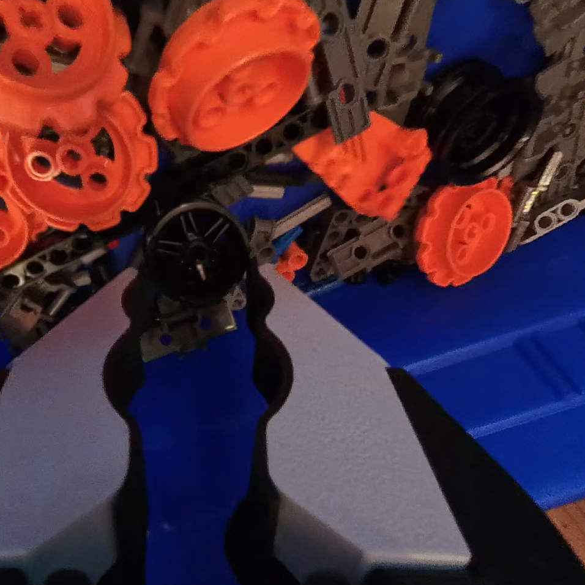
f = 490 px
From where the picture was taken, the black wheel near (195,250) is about 5.6 in away.
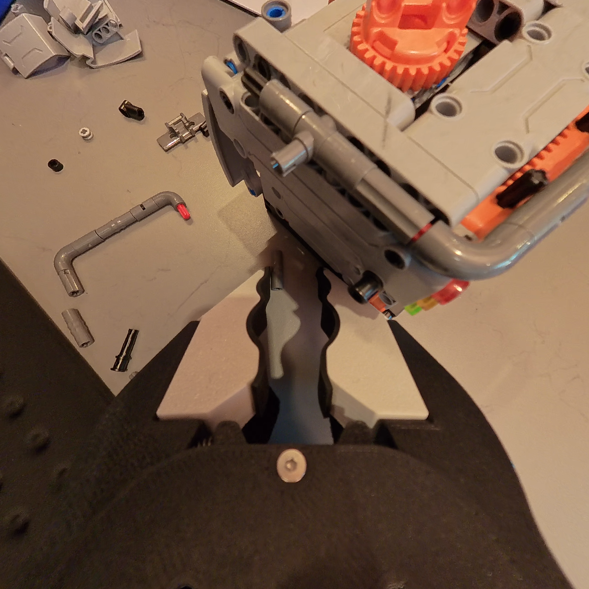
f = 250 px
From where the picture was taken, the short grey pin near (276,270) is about 6.0 in away.
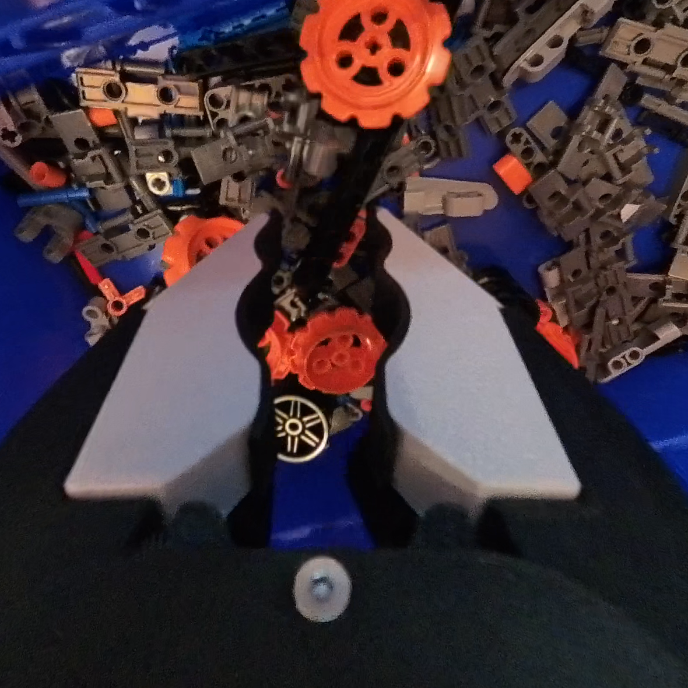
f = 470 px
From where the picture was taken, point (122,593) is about 2.1 in away.
